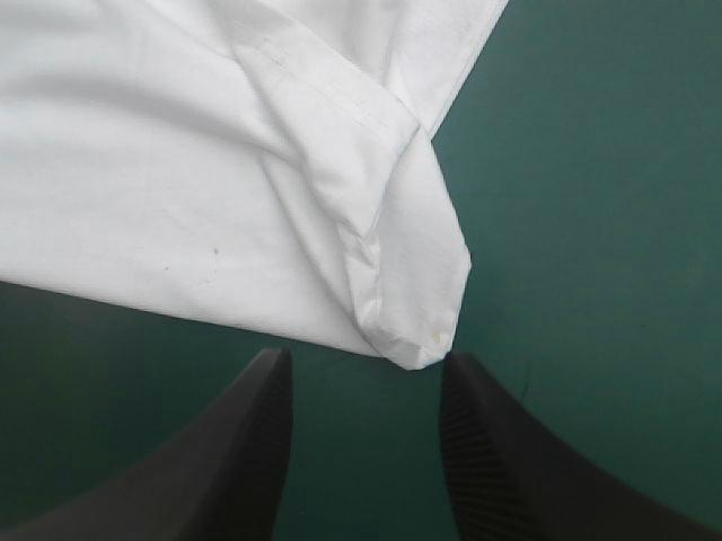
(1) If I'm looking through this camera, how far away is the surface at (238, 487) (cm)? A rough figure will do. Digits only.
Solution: 8
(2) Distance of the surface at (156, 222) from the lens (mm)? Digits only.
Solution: 289
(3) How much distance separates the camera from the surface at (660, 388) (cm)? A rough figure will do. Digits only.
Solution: 27
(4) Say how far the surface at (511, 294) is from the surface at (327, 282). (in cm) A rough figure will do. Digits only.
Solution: 9
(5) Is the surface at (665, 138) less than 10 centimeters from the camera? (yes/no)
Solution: No
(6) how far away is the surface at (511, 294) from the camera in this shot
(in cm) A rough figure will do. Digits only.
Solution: 28
